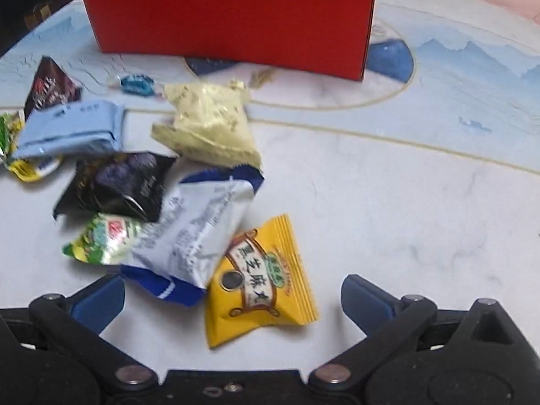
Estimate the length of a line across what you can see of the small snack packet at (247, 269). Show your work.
Actual size ~ 4.6 cm
Edge pixels: (239, 235), (262, 326)
Apparent size = sqrt((262 - 239)**2 + (326 - 235)**2) = 94 px
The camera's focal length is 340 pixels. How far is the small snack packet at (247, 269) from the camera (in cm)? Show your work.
Depth = focal length * actual size / apparent size = 340 * 4.6 / 94 = 16.6 cm
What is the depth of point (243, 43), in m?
0.281
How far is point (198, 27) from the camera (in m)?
0.281
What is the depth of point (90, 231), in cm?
18.4
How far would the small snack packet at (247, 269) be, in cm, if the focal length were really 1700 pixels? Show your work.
Depth = focal length * actual size / apparent size = 1700 * 4.6 / 94 = 83.2 cm
